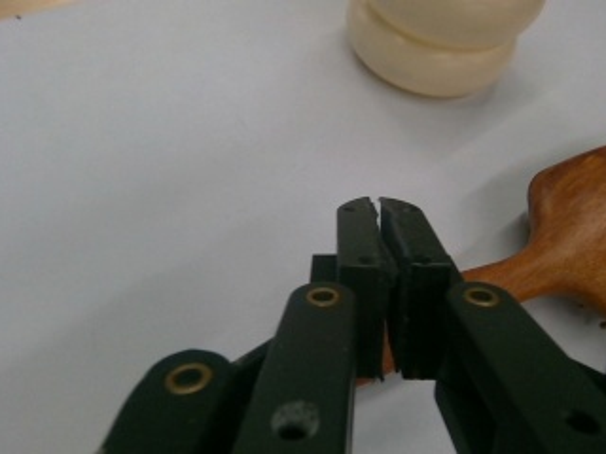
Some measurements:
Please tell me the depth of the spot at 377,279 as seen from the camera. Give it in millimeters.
78 mm.
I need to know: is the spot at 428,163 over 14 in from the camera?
No.
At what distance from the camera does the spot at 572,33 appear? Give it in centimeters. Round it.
29 cm.
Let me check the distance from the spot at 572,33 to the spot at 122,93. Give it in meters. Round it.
0.31 m.
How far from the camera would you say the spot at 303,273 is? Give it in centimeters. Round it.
18 cm.
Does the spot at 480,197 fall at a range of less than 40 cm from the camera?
Yes.
